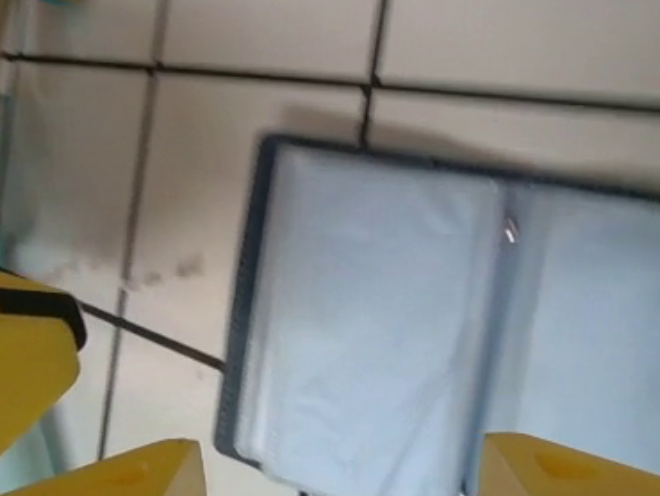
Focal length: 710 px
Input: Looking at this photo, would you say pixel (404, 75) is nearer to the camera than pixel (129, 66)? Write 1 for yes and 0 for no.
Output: 1
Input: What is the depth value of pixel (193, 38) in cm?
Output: 25.4
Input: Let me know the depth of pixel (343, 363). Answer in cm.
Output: 20.0
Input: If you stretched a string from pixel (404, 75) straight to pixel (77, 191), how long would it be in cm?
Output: 15.9
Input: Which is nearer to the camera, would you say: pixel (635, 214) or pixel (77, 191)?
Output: pixel (635, 214)
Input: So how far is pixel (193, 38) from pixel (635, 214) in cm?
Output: 16.8
